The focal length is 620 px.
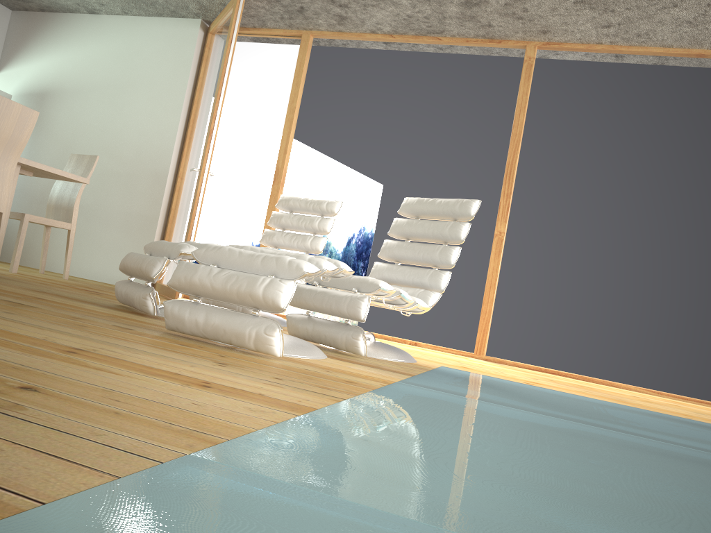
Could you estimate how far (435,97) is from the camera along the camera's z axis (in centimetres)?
490

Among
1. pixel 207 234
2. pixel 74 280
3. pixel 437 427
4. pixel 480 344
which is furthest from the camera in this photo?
pixel 207 234

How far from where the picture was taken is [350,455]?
3.69ft

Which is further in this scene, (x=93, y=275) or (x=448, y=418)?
(x=93, y=275)

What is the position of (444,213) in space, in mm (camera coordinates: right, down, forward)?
(526, -206, 3656)

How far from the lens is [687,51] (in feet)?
14.4

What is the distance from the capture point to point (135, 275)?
3.25 metres

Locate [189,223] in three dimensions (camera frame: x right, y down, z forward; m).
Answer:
(-1.25, -0.18, 4.63)

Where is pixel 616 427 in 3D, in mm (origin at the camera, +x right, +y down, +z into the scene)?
(922, 636, 2176)

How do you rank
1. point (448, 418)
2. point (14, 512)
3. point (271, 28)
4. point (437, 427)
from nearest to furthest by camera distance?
1. point (14, 512)
2. point (437, 427)
3. point (448, 418)
4. point (271, 28)

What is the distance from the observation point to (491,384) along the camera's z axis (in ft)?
9.47

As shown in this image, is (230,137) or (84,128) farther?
(230,137)

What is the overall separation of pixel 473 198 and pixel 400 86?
1.11 m

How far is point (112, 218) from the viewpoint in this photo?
17.9 feet

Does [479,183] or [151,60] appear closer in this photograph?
[479,183]

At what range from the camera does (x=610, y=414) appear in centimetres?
255

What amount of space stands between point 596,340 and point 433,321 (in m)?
1.16

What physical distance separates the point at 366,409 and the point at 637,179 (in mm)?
3524

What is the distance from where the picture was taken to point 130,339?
213 centimetres

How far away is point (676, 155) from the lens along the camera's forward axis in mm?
4329

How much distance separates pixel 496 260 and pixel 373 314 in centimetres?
102

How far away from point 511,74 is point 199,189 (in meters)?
2.54

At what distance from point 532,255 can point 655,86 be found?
1496 mm
